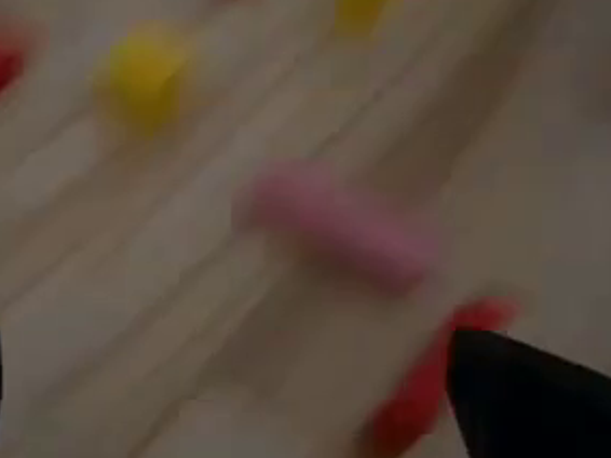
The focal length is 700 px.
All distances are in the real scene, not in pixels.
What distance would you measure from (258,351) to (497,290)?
0.110 meters

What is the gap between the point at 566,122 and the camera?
395mm

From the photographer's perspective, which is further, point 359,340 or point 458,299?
point 458,299

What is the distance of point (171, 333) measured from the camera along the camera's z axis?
0.252 m

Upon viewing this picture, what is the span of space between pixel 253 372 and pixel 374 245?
0.073 meters

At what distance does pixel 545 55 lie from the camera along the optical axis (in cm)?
42.8

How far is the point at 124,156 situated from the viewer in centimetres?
29.7

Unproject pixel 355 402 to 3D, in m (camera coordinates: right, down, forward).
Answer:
(0.017, 0.062, 0.257)

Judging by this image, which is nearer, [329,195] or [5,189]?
[5,189]

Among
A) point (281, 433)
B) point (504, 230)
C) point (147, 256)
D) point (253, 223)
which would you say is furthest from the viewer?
point (504, 230)

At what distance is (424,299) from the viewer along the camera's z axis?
29.5 cm

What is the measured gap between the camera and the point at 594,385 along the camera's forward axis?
0.091 metres

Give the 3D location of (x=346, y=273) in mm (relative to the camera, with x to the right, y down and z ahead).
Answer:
(15, 18, 291)

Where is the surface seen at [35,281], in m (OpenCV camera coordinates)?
(-0.100, 0.020, 0.249)

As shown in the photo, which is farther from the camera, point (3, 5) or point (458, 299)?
point (3, 5)

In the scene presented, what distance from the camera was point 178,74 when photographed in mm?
302

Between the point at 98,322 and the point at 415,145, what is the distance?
181 millimetres

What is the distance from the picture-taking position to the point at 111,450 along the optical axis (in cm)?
21.9

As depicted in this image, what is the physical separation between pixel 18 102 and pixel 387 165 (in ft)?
0.565

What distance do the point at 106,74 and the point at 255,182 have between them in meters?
0.078

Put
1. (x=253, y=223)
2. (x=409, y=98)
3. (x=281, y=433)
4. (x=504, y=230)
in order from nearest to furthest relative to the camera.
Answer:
(x=281, y=433), (x=253, y=223), (x=504, y=230), (x=409, y=98)

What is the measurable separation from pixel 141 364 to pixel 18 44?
17.9 cm

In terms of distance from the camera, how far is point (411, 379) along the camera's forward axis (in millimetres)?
237
